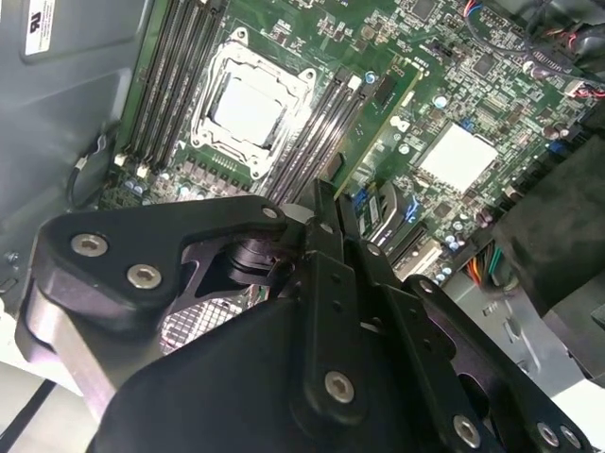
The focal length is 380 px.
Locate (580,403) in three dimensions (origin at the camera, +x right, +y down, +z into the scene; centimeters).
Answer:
(16.5, 10.6, 21.8)

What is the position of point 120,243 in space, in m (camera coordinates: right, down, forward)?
(-0.037, 0.004, 0.076)

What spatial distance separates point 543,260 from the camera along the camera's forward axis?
241mm

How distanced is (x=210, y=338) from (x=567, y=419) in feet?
0.276

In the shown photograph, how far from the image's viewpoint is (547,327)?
0.222 m

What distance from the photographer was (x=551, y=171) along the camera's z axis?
276mm

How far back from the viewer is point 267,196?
1.081 feet

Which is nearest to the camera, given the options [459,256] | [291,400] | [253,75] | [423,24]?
[291,400]

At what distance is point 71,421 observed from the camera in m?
1.630

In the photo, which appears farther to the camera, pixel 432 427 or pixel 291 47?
pixel 291 47

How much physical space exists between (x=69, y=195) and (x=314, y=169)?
0.194 m

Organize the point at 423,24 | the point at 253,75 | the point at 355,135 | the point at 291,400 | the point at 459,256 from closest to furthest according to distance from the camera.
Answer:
the point at 291,400 < the point at 423,24 < the point at 253,75 < the point at 355,135 < the point at 459,256

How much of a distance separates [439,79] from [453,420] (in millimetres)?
255

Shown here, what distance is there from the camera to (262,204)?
119 millimetres

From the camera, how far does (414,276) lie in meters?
0.126

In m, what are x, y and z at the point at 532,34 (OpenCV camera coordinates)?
(0.154, -0.127, 0.246)

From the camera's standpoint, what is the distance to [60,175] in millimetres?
267

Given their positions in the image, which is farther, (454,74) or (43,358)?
(454,74)

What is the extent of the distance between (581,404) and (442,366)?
208 mm

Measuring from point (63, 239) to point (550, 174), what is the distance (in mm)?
303

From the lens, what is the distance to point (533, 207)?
268 millimetres

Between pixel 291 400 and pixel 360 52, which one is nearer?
pixel 291 400

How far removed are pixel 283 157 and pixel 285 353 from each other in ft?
0.828
